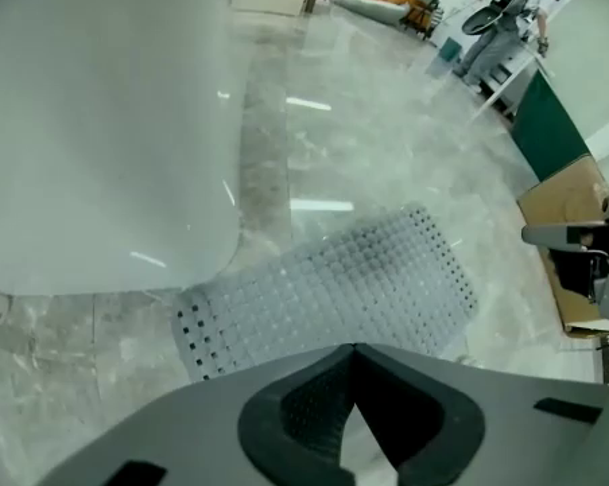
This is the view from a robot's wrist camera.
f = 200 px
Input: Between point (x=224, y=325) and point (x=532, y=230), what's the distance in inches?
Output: around 18 inches
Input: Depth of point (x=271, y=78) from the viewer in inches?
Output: around 25 inches
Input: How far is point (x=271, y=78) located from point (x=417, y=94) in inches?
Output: around 31 inches
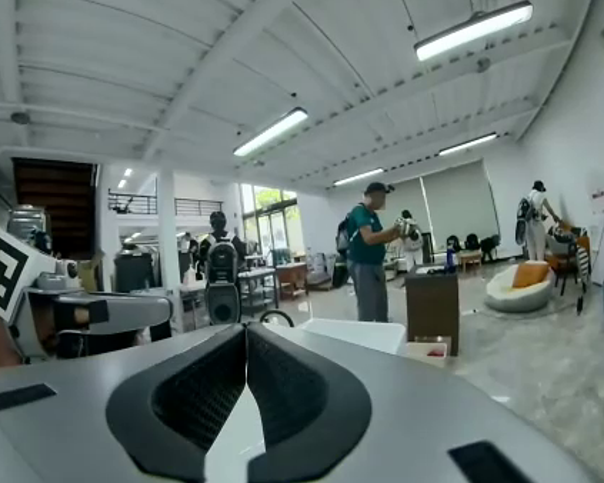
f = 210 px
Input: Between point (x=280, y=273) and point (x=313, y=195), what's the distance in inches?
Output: around 76 inches
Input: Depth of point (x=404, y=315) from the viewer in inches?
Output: around 124 inches
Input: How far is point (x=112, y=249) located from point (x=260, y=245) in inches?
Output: around 119 inches
